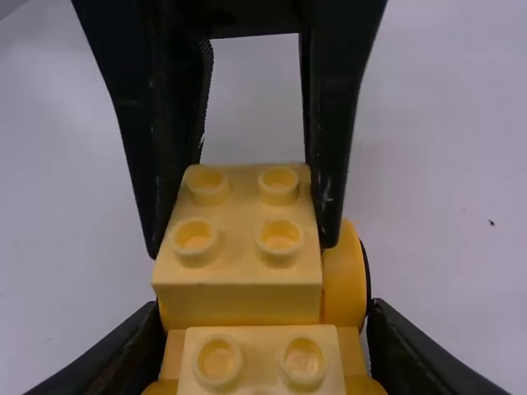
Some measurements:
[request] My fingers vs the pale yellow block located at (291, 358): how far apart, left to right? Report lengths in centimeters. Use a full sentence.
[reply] To line the gripper up with the pale yellow block located at (291, 358), it needs to move 0.5 centimetres to the right.
